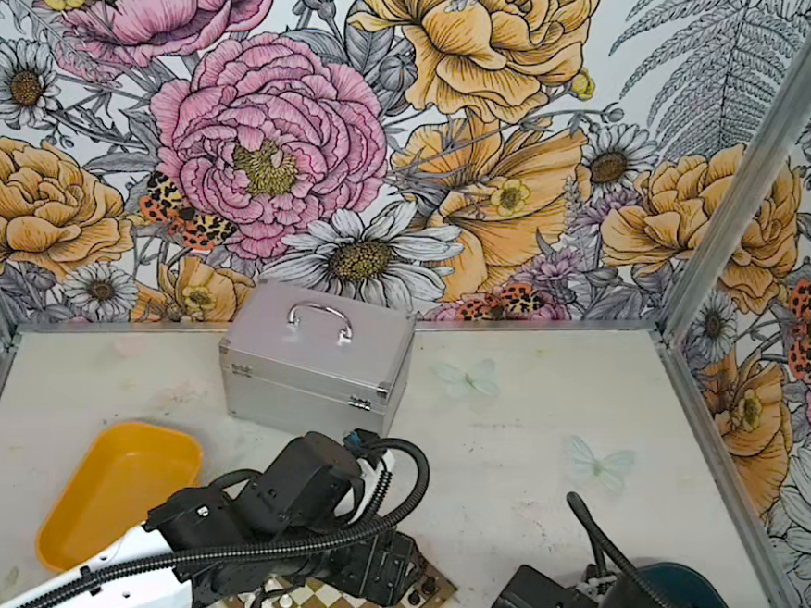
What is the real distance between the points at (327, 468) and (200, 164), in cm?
66.5
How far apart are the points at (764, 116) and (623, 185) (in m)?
0.196
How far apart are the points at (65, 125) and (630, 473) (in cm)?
96.8
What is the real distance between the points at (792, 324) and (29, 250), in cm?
116.5
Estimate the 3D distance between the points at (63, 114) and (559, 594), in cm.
88.4
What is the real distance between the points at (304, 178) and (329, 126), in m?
0.091
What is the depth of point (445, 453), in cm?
107.8
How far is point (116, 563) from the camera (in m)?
0.483
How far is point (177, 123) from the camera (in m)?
1.003
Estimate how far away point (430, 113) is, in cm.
99.2
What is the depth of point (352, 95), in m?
0.976
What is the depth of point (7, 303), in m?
1.248
